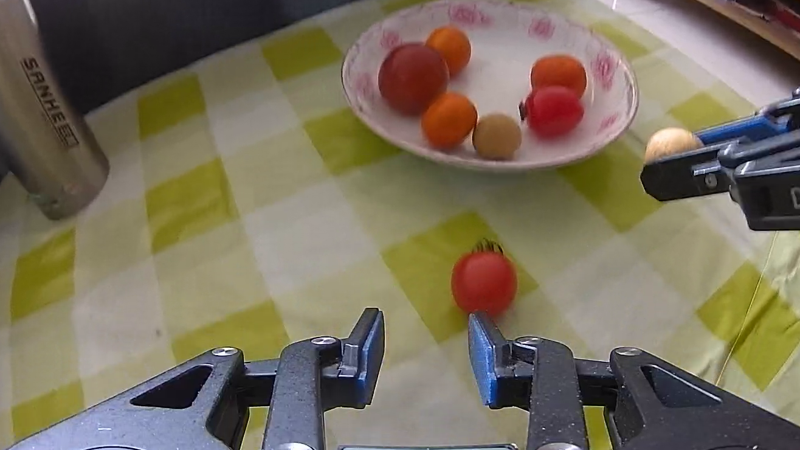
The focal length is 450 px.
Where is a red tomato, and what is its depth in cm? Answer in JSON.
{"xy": [552, 110], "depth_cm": 24.3}
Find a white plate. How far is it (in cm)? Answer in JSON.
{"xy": [508, 33], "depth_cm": 32.1}
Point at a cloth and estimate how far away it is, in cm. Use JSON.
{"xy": [248, 220], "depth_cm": 23.4}
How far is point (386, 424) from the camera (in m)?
0.168
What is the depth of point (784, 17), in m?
0.903
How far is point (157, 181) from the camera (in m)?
0.254
